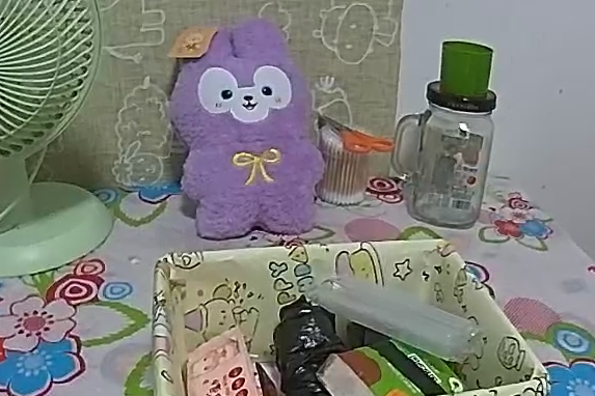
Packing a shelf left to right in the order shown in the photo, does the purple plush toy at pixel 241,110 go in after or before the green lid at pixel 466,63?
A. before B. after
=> A
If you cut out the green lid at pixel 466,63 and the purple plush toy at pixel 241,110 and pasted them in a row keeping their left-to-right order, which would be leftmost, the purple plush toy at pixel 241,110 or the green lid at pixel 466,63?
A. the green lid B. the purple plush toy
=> B
